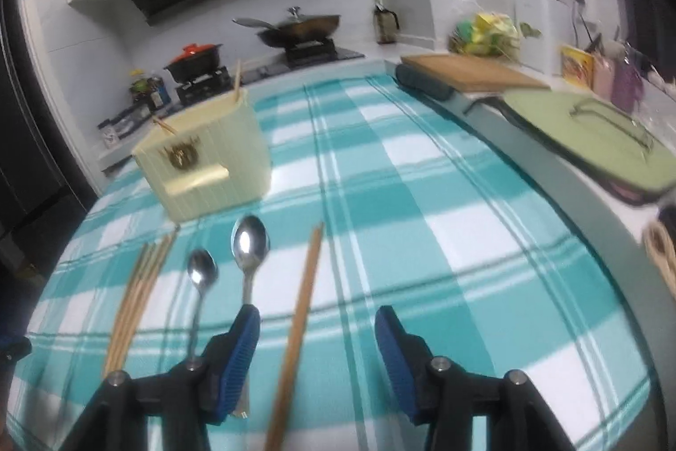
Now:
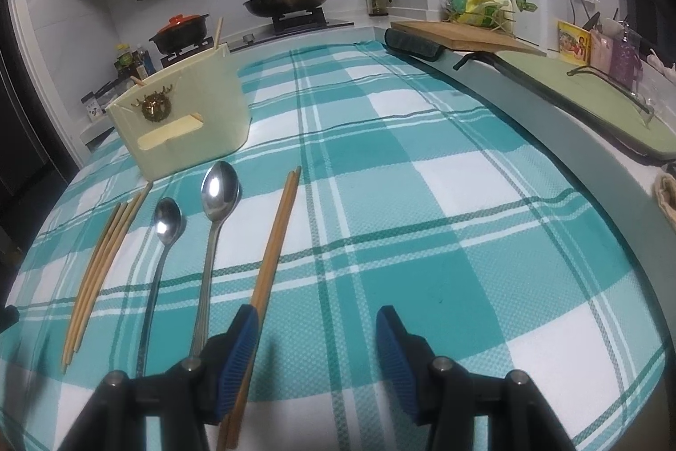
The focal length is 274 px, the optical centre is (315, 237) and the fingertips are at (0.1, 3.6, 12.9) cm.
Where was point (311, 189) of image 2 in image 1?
[334, 245]
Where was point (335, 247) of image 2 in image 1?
[356, 300]
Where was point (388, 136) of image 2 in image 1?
[403, 190]
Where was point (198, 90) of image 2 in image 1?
[224, 143]
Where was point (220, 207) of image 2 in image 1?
[251, 259]
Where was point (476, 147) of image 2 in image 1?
[483, 198]
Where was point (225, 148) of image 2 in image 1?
[250, 196]
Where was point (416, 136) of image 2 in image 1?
[428, 189]
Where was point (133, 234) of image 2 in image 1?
[165, 277]
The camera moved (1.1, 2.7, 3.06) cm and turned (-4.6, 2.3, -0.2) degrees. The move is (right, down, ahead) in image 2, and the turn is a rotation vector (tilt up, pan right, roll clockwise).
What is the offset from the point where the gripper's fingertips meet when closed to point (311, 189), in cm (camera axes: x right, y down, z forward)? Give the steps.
Match in image 1: (334, 245)
Lens distortion: small
Without the rotation = (334, 245) rotated by (4.6, -2.3, 0.2) degrees = (323, 223)
Shift in y = 223 - 189 = 34 px
Pixels from centre = 223 - 237 = -14 px
Depth = (focal length * move down - pixels from centre * move ahead) / shift = (274 * 2.7 - (-14) * 3.06) / 34 = (739.8 - (-42.84)) / 34 = 782.64 / 34 = 23.0 cm
Right of the camera = (x - centre x) * depth / focal length = (311 - 315) * 23.0 / 274 = -0.3 cm
Down from the camera = (y - centre y) * depth / focal length = (189 - 237) * 23.0 / 274 = -4.0 cm
From the fingertips = (right, down, depth) - fingertips = (-0.3, -4.0, 23.0) - (0.1, 3.6, 12.9) = (-0.4, -7.6, 10.1) cm
Is that point where the fingertips would close? no
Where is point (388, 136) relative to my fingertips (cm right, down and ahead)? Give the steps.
Match in image 1: (403, 190)
Lens distortion: too large to triangulate
Depth by eye ≈ 26.8 cm
Right of the camera ≈ 7.7 cm
Down from the camera ≈ -10.7 cm
From the fingertips = (right, down, depth) - fingertips = (7.7, -10.7, 26.8) - (0.1, 3.6, 12.9) = (7.6, -14.3, 13.9) cm
Is that point where the fingertips would close? no
